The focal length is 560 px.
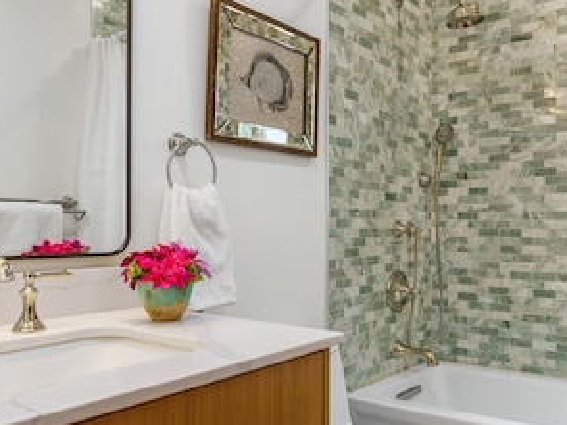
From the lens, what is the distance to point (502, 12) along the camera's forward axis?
8.41 feet

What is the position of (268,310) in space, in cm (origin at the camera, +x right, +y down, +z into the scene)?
(-4, 33, 189)

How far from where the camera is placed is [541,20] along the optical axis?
2.44 meters

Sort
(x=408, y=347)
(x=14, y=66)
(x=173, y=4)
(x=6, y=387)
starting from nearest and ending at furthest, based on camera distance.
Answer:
(x=6, y=387) → (x=14, y=66) → (x=173, y=4) → (x=408, y=347)

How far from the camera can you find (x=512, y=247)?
8.27 ft

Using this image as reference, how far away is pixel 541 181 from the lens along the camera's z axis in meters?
2.43

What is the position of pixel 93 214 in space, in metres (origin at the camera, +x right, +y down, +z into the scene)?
(-0.44, 0.01, 1.42)

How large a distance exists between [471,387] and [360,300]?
0.78 meters

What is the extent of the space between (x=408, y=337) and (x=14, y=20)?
6.59 feet

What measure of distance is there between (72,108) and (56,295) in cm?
43

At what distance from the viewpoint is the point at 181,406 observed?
0.84m

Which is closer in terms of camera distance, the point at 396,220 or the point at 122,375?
the point at 122,375

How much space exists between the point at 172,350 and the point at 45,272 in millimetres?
387

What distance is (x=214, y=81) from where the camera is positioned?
5.56ft

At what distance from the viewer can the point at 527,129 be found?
248cm

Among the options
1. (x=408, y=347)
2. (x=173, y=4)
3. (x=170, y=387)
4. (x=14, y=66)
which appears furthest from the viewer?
(x=408, y=347)

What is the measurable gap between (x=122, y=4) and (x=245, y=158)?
565 mm

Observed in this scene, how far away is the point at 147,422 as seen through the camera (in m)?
0.79

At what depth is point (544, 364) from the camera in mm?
2412

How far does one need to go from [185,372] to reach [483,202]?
2.12 metres

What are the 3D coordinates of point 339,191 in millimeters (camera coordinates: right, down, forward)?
(231, -82, 2204)

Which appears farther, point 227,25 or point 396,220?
point 396,220

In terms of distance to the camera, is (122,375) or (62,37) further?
(62,37)
